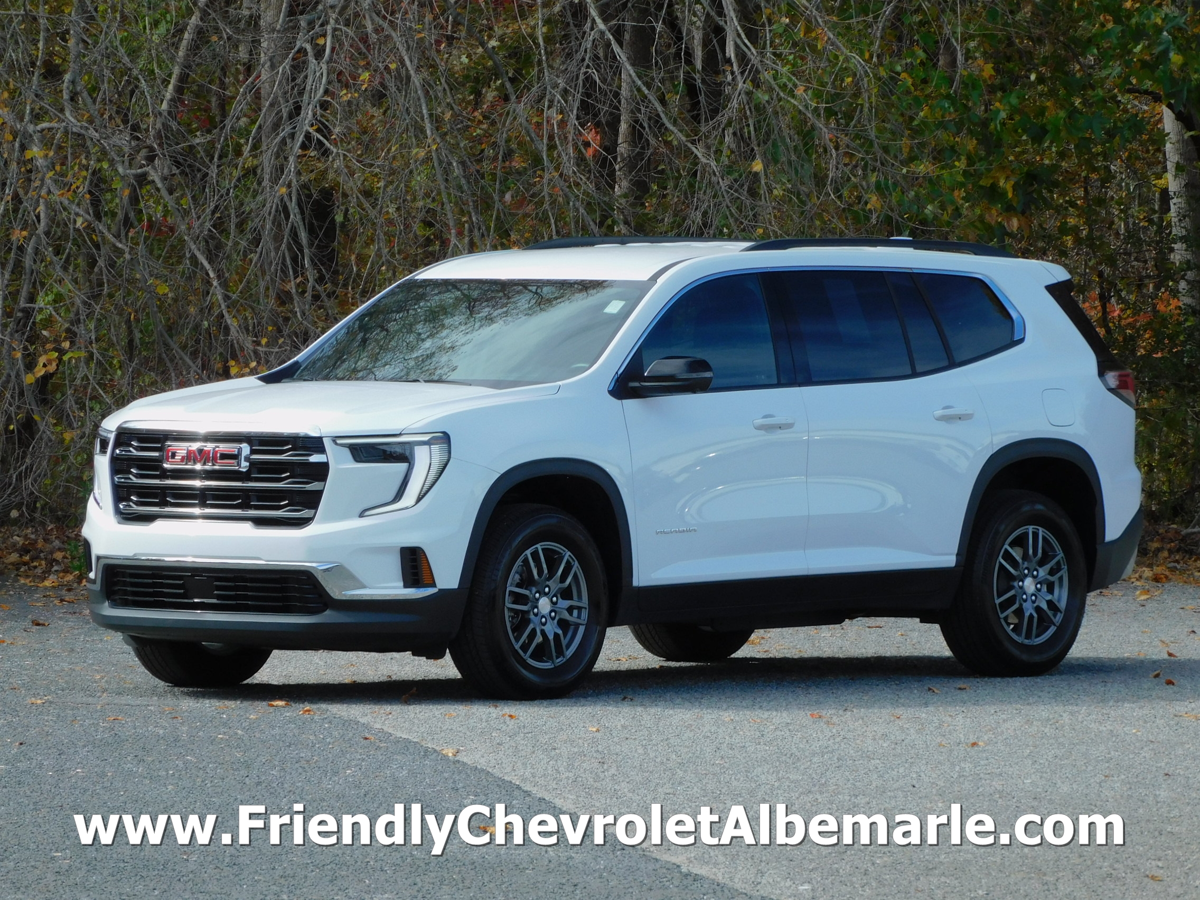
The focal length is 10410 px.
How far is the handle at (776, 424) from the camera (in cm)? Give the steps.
Opposite edges: (752, 423), (794, 424)
Real span ~ 16.9 cm
Span in the image = sqrt((794 - 752)**2 + (424 - 423)**2) = 42 px
Distance from the camera = focal length * real span / span in the image = 10410 * 16.9 / 42 = 4188.8 cm
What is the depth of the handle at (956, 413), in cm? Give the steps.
Opposite edges: (933, 414), (974, 414)
Real span ~ 17.0 cm
Span in the image = 974 - 933 = 41 px
Distance from the camera = focal length * real span / span in the image = 10410 * 17.0 / 41 = 4316.3 cm
